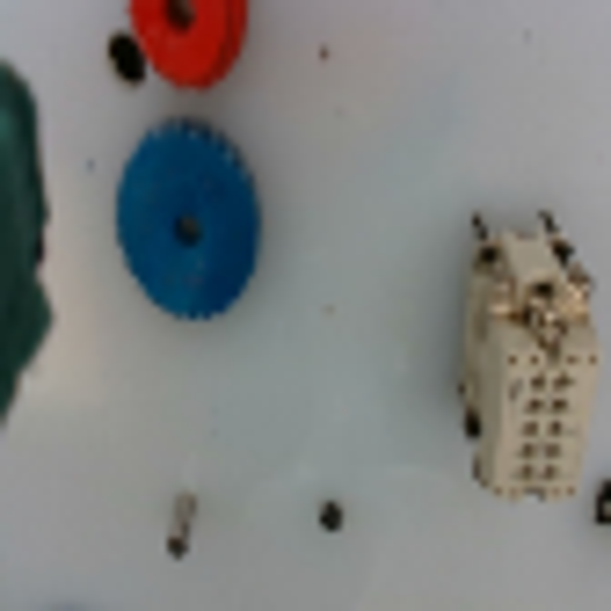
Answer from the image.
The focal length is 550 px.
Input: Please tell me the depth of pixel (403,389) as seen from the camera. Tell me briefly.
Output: About 325 mm from the camera.
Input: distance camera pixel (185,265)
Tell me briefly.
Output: Approximately 329 mm.
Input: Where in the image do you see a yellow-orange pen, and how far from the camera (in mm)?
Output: I'd need a view that shows the yellow-orange pen, and this one doesn't.
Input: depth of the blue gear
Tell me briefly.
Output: Approximately 321 mm.
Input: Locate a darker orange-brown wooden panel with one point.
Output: I can't spot any darker orange-brown wooden panel.
